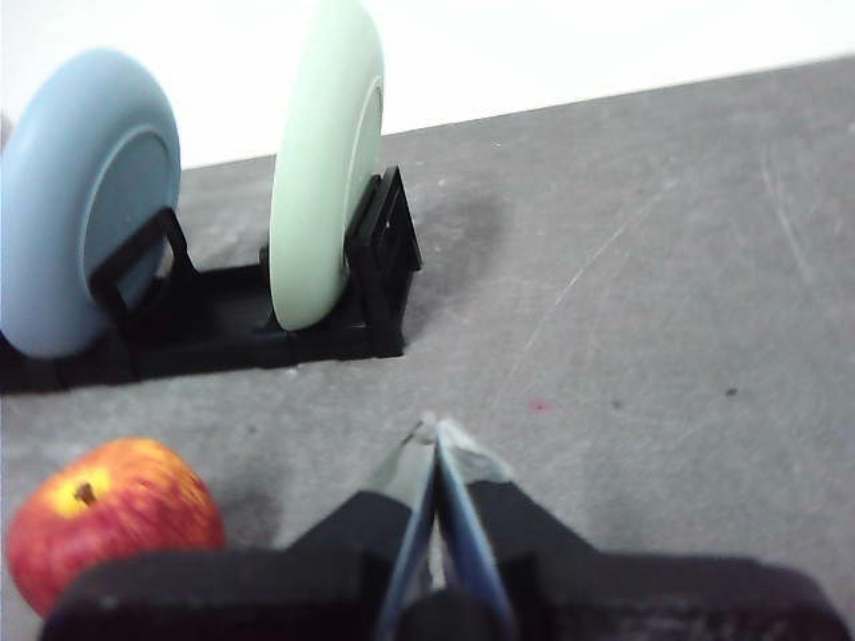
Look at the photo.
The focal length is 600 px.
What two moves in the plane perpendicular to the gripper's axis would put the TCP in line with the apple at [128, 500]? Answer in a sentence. Move 4.4 inches left and 2.7 inches down.
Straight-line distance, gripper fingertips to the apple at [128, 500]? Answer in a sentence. It measures 5.8 inches.
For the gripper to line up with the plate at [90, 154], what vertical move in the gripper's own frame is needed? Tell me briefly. 1.5 inches up.
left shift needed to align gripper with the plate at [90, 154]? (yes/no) Yes
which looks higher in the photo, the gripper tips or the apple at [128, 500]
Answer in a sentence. The gripper tips are higher in the photo.
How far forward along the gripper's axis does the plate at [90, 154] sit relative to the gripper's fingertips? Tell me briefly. Still 8.7 inches.
